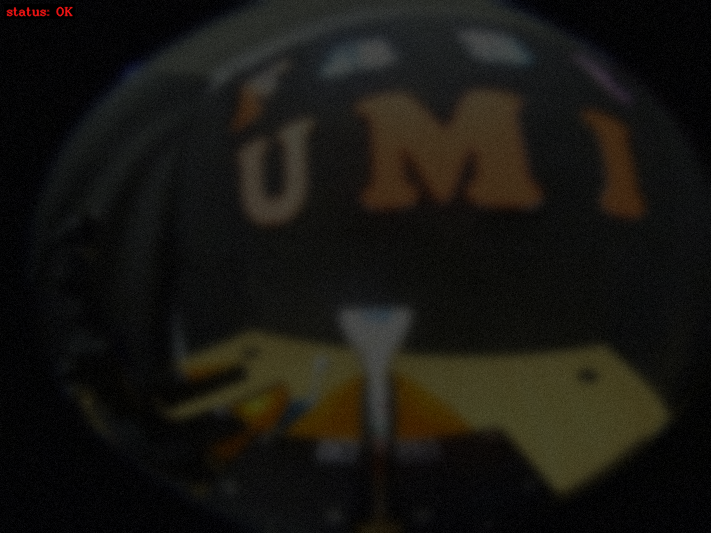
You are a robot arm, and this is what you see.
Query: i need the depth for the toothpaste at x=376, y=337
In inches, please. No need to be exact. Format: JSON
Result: {"result_in": 6}
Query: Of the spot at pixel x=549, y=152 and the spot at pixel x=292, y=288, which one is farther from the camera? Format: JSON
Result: {"result": "spot at pixel x=292, y=288"}
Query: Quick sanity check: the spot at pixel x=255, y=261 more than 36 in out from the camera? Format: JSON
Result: {"result": false}
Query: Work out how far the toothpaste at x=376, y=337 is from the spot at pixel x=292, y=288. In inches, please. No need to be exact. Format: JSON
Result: {"result_in": 20}
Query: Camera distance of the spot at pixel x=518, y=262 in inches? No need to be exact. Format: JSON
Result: {"result_in": 15}
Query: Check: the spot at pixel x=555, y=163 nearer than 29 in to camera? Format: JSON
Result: {"result": true}
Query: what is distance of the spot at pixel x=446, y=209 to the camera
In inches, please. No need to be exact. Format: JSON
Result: {"result_in": 16}
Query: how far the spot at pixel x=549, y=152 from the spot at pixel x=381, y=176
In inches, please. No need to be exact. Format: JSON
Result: {"result_in": 13}
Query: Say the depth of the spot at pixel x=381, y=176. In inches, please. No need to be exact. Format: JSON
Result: {"result_in": 18}
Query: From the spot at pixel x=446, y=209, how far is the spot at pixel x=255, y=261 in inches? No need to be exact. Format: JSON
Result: {"result_in": 21}
